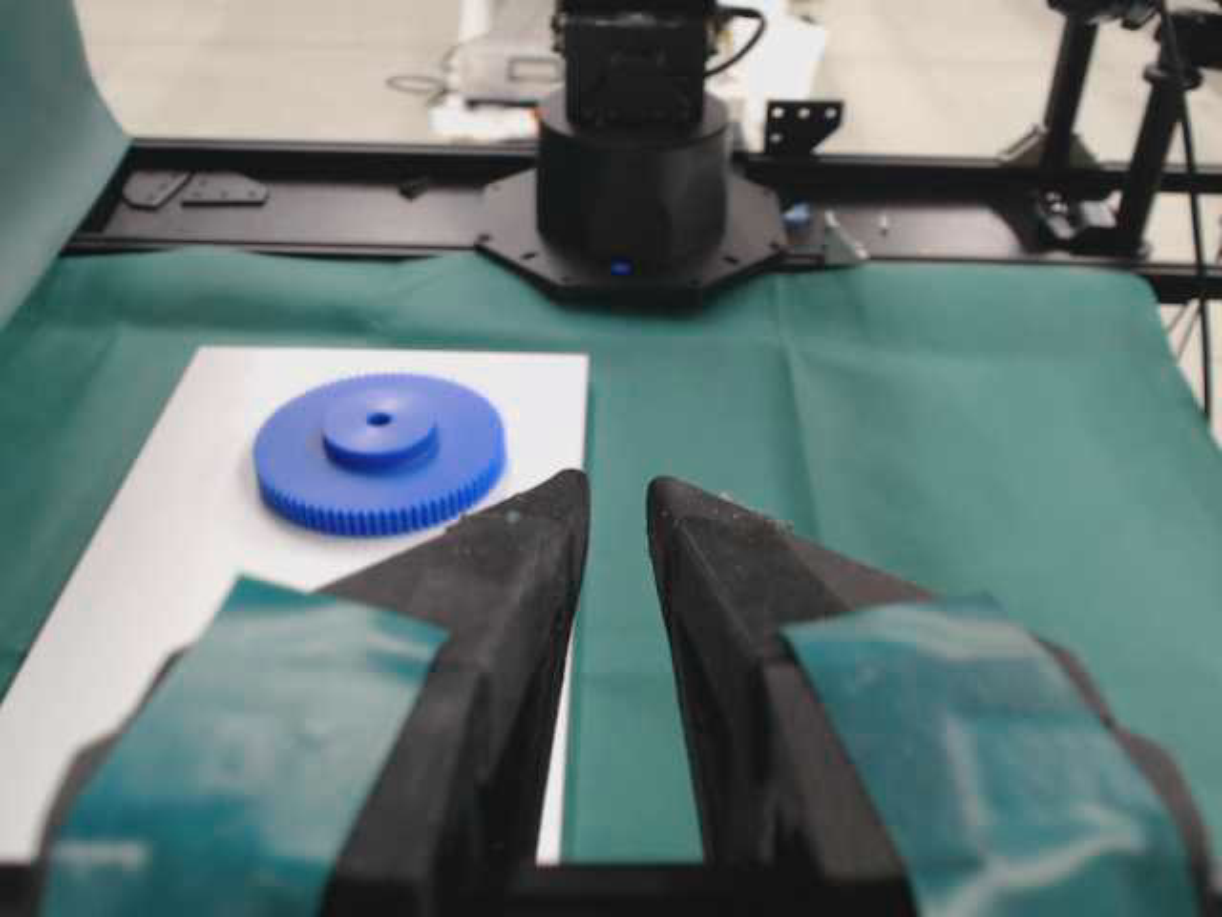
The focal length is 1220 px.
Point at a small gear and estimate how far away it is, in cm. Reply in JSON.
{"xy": [371, 457], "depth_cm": 57.3}
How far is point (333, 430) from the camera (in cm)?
59.1
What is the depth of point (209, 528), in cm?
57.3
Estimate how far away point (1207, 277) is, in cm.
80.6
